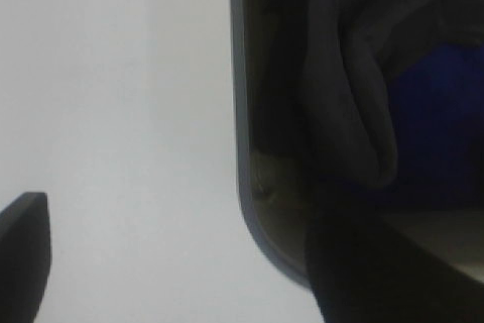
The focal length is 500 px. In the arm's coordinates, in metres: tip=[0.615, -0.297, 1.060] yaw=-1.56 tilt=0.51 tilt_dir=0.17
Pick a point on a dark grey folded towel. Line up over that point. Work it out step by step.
Dark grey folded towel: pixel (361, 82)
Going straight down, the gripper lands at: (196, 182)
Offset right in the picture ≈ 0.103 m
Offset up in the picture ≈ 0.065 m
Picture right, in the arm's axes = (cos(yaw), sin(yaw)) = (cos(-1.56), sin(-1.56)) = (0.011, -1.000)
Picture up, in the arm's axes = (-sin(yaw), cos(yaw)) = (1.000, 0.011)
Move = offset right × picture right + offset up × picture up = 0.103 × (0.011, -1.000) + 0.065 × (1.000, 0.011) = (0.066, -0.102) m
Target = tip + move = (0.615, -0.297) + (0.066, -0.102) = (0.681, -0.399) m
Length of the move = √(0.066² + (-0.102)²) = 0.121 m
Lined up before the move (within 0.02 m)? 0.121 ≥ 0.02, so no
